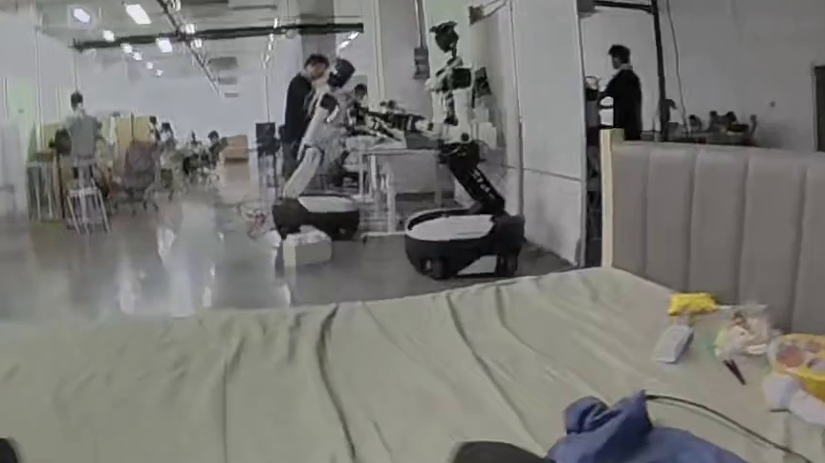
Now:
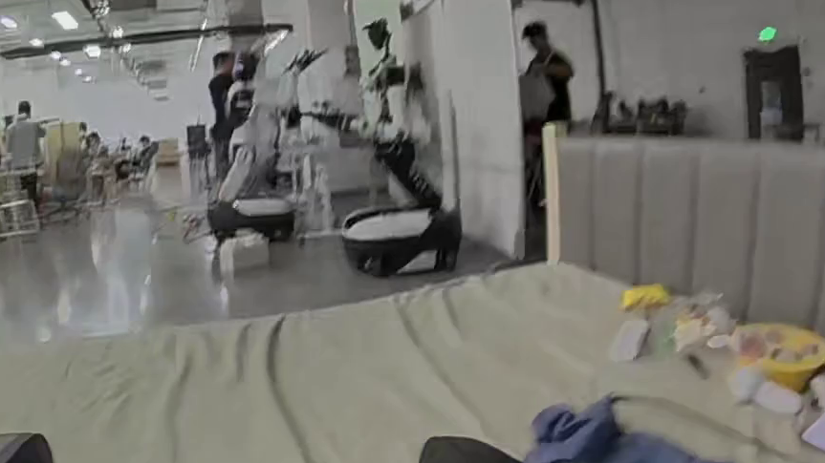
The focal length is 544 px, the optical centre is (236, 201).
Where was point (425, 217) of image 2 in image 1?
[488, 221]
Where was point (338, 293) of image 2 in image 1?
[396, 290]
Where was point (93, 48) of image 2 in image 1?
[164, 42]
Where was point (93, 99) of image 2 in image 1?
[163, 93]
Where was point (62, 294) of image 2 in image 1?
[126, 282]
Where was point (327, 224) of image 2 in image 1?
[391, 224]
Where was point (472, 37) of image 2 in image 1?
[540, 42]
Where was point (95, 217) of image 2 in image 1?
[162, 208]
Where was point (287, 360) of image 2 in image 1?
[337, 346]
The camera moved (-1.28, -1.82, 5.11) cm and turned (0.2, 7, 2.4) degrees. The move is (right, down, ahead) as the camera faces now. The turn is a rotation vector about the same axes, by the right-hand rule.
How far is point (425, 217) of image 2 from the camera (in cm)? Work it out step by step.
Same point in image 1: (488, 221)
Lens distortion: too large to triangulate
Depth ≈ 310.7 cm
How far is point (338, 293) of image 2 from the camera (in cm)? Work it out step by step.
Same point in image 1: (396, 290)
Lens distortion: small
Without the rotation = (396, 290) rotated by (-0.2, -7, -2.4) degrees = (330, 284)
Shift in y = 284 - 293 = -9 px, too small to triangulate
Depth ≈ 298.7 cm
